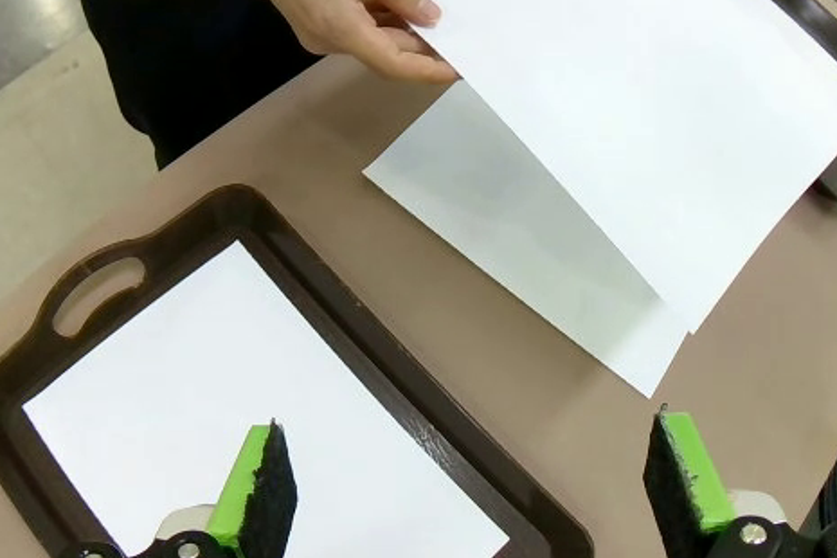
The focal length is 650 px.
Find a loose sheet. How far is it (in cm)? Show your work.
Pixel: (508, 202)
Endpoints: (409, 126), (676, 349)
Size in pixels = sqrt((676 - 409)^2 + (349 - 126)^2) = 348 px
Physical size: about 29.6 cm
Distance = focal length * physical size / size in pixels = 650 * 29.6 / 348 = 55.3 cm
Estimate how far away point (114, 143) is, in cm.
146.3
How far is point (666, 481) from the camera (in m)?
0.127
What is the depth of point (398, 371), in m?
0.457
